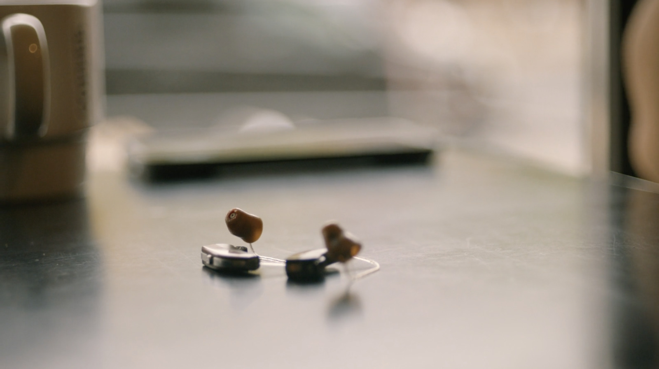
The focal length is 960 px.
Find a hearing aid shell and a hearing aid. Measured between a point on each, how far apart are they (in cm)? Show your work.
Hearing aid shell: pixel (229, 258), depth ≈ 31.4 cm
Hearing aid: pixel (324, 256), depth ≈ 31.2 cm
Offset in the image plane ≈ 3.1 cm
Depth offset = 31.4 - 31.2 = 0.2 cm
Distance = sqrt(offset in the image plane^2 + depth offset^2) = sqrt(3.1^2 + 0.2^2) = 3.1 cm
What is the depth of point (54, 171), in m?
0.454
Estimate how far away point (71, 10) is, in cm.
43.4
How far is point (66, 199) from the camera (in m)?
0.470
